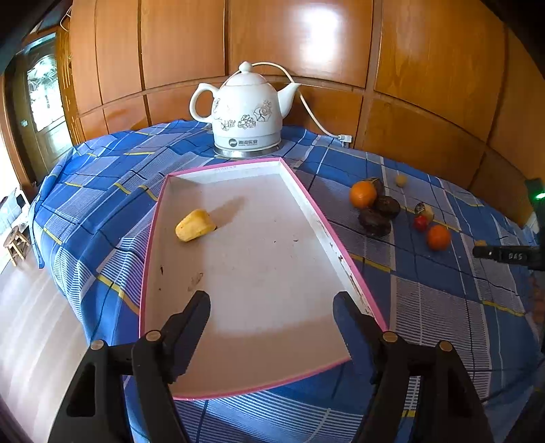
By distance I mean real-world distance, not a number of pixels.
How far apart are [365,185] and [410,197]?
5.83 inches

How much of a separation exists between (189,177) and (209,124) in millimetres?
372

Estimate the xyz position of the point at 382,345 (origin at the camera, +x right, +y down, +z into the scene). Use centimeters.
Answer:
(4.4, 4.2, 6.7)

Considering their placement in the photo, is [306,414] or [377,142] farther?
[377,142]

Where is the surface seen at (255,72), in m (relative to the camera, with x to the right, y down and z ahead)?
(-0.042, -0.443, 0.431)

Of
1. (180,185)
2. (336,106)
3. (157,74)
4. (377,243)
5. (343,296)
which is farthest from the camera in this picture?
(157,74)

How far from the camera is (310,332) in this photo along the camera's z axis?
16.4 cm

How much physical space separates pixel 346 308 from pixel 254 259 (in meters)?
0.134

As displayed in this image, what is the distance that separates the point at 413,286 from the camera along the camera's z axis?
20.0cm

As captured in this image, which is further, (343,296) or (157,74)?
(157,74)

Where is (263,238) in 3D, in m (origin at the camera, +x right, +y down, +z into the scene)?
(-0.008, 0.001, 0.238)

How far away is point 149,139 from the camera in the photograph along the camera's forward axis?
53.2 centimetres

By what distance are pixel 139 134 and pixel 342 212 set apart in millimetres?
714

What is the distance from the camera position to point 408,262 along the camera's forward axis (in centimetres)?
22.6

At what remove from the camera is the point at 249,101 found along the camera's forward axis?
1.061 feet

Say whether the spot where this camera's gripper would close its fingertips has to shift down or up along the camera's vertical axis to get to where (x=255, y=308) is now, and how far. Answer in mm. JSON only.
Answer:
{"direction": "down", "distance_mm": 28}

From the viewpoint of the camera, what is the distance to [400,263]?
0.224 m

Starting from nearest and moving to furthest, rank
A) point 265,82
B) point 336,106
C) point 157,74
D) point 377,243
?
point 377,243
point 265,82
point 336,106
point 157,74

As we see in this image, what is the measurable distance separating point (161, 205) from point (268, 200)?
14.8cm

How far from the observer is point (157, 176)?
321 mm

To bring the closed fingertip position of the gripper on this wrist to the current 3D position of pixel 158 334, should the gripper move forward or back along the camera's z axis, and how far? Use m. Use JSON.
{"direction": "back", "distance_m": 0.060}

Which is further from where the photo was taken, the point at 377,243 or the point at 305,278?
the point at 377,243

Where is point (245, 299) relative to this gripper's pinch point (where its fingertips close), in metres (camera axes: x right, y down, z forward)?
(-0.023, 0.021, 0.054)

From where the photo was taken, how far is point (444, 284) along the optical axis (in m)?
0.201

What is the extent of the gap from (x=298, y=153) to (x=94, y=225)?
41.5 centimetres

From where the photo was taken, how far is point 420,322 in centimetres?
16.6

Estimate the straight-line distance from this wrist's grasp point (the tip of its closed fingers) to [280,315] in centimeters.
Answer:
5.6
